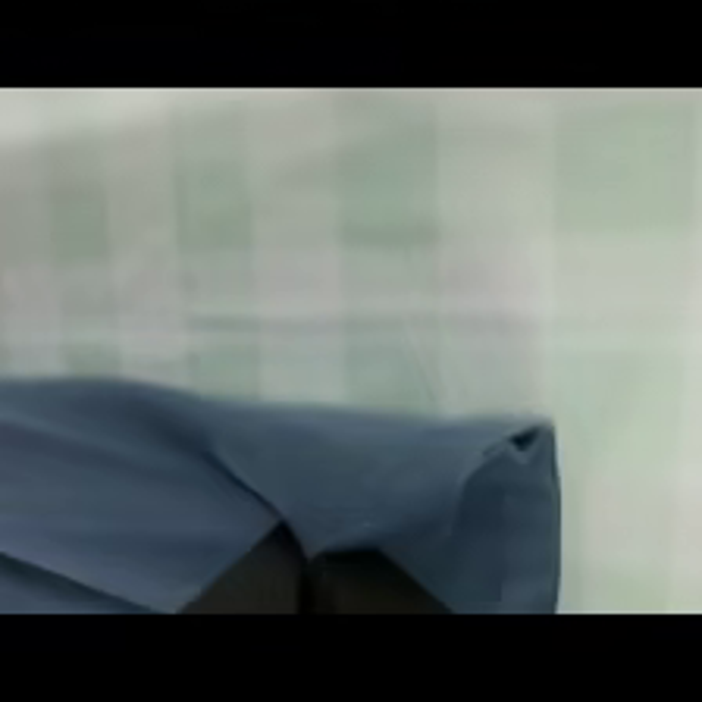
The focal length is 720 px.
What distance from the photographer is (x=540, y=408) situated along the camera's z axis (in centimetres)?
25.0

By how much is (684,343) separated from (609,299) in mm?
26

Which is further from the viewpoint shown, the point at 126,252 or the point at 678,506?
the point at 126,252

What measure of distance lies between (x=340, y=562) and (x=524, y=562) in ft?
0.422

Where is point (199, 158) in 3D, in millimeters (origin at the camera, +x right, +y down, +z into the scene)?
(-43, -95, 294)

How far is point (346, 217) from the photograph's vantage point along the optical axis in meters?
0.269

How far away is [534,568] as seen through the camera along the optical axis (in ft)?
0.851

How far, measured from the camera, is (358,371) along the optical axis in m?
0.280

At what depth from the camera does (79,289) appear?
1.128 ft

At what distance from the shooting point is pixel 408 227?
258 mm

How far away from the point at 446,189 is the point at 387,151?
25 mm

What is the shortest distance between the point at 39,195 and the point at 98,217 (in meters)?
0.038

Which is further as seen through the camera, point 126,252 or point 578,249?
point 126,252

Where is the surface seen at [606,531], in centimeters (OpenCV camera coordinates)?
(10.4, 4.9, 24.8)

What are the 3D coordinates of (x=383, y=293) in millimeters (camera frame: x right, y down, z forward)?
(29, -36, 268)

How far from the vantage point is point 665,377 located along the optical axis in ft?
0.747

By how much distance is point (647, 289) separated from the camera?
0.224 metres

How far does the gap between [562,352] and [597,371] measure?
1.2 centimetres

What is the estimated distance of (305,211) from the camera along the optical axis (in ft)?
0.907

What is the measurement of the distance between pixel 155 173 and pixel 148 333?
0.070 m
